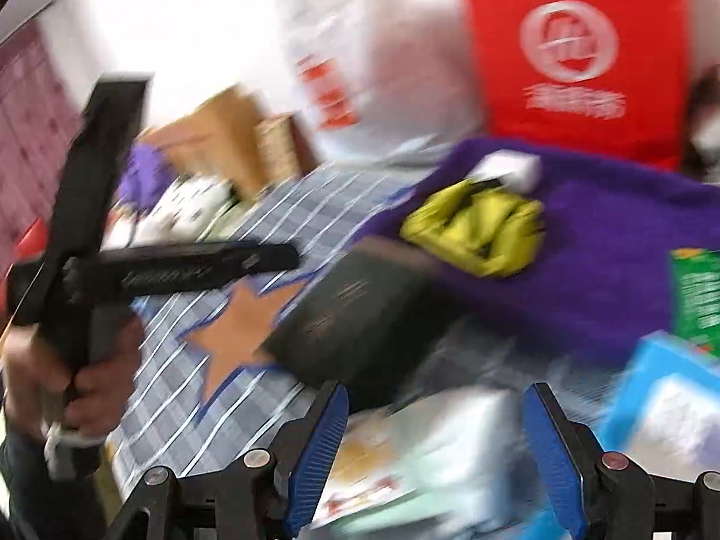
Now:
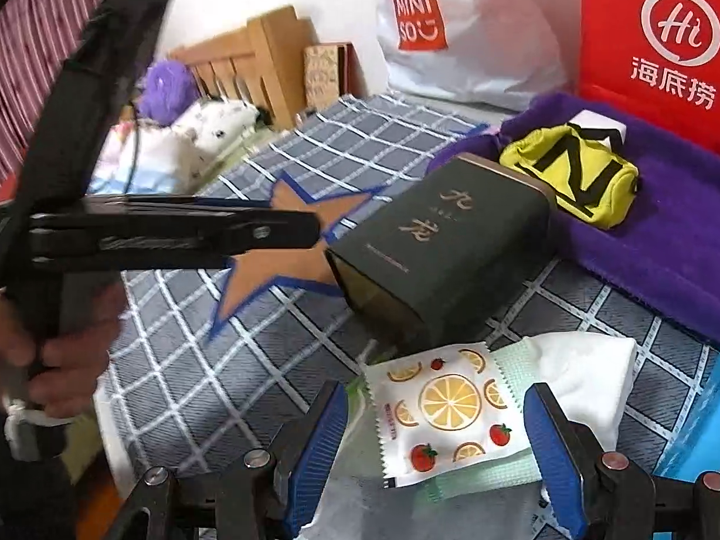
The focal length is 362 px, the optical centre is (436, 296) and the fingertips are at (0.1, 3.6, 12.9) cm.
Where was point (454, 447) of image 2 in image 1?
[354, 495]
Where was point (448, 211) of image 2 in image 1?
[350, 298]
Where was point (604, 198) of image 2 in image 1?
[501, 247]
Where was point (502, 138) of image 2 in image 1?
[413, 204]
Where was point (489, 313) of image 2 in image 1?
[399, 378]
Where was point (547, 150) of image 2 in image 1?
[455, 207]
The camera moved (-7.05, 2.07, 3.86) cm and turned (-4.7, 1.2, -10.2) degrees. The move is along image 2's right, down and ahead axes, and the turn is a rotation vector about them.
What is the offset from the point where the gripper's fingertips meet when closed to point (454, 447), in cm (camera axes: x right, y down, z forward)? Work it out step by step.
In image 1: (354, 495)
Lens distortion: too large to triangulate
Estimated depth ≈ 13.9 cm
Right of the camera ≈ 0.7 cm
Down from the camera ≈ 6.2 cm
Offset = (right, down, depth) - fingertips = (0.7, 6.2, 13.9) - (0.1, 3.6, 12.9) = (0.6, 2.6, 1.0) cm
Would the fingertips close on that exact spot? no
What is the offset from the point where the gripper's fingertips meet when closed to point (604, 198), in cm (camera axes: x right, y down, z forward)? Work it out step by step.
In image 1: (501, 247)
Lens distortion: too large to triangulate
Estimated depth ≈ 24.2 cm
Right of the camera ≈ 12.6 cm
Down from the camera ≈ -7.3 cm
Offset = (right, down, depth) - fingertips = (12.6, -7.3, 24.2) - (0.1, 3.6, 12.9) = (12.5, -10.9, 11.3) cm
Would the fingertips close on that exact spot? no
